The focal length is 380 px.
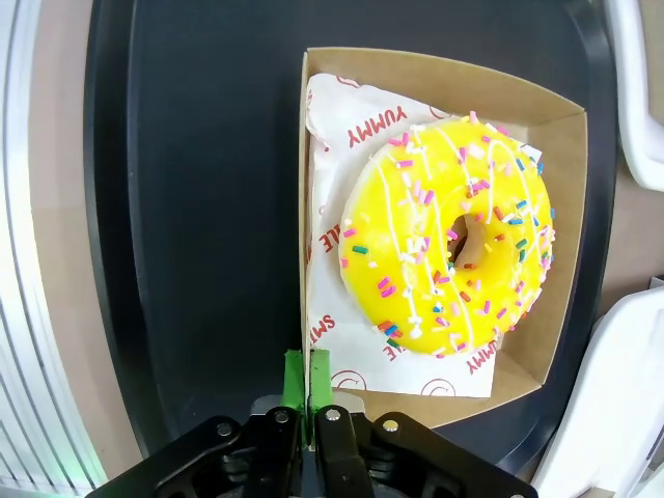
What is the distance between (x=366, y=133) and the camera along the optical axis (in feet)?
0.41

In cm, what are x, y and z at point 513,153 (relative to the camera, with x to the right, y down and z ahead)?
(6.6, -3.8, 12.0)

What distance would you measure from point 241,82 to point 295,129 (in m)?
0.03

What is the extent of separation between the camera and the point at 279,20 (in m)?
0.12

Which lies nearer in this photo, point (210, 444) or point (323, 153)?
point (210, 444)

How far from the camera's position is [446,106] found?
0.436ft

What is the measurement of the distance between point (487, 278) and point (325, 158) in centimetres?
7.3

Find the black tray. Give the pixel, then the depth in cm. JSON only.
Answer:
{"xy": [198, 208], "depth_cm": 14.2}

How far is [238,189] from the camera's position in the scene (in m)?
0.14

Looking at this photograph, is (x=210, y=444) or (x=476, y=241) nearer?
(x=210, y=444)

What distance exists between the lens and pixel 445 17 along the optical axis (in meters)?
0.13

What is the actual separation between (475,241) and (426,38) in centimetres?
8.3

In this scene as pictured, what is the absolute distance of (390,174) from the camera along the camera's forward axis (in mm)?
115

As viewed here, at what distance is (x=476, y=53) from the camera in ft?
0.43

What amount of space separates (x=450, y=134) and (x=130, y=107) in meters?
0.12

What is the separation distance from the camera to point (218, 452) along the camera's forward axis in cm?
8.4

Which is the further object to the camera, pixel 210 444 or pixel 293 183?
pixel 293 183

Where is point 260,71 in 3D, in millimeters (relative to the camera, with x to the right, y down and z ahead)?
(-25, -72, 131)
